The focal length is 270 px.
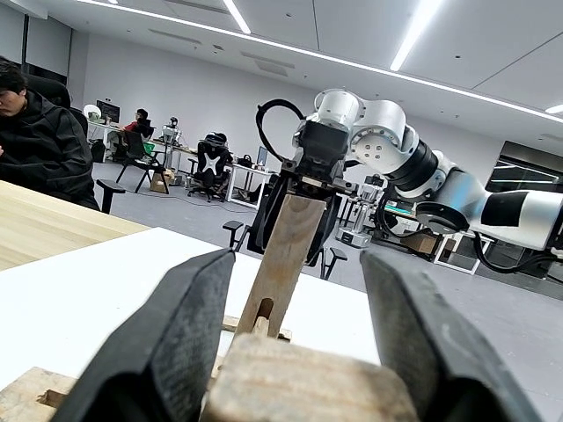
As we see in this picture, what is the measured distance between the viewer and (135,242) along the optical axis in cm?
53.7

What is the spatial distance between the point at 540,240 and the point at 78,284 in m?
0.59

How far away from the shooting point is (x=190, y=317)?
6.6 cm

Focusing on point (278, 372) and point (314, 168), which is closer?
point (278, 372)

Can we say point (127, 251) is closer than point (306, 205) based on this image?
No

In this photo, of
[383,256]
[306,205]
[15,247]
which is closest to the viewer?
[383,256]

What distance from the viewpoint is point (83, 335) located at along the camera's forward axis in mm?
299

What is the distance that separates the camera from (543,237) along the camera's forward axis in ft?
0.97

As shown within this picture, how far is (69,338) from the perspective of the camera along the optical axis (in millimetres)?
290

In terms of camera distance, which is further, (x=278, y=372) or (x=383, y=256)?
(x=383, y=256)

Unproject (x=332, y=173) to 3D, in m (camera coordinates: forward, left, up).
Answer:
(0.249, -0.039, 0.055)

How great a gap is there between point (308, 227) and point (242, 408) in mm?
175

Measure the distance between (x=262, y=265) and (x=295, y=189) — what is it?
0.08 m

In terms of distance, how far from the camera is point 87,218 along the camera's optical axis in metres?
0.60

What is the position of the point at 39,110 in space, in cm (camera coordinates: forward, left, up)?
(118.9, 113.6, 55.2)

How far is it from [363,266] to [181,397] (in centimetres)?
6.7

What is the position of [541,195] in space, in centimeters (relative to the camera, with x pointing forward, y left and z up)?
(30.9, -29.2, 4.4)

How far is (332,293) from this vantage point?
0.60 meters

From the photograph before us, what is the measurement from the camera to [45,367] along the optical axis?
0.25 meters

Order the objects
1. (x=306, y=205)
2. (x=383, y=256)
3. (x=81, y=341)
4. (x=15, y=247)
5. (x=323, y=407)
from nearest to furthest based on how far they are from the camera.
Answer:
(x=323, y=407) → (x=383, y=256) → (x=306, y=205) → (x=81, y=341) → (x=15, y=247)

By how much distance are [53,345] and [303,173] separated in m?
0.31

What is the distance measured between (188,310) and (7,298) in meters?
0.40

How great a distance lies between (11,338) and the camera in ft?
0.87
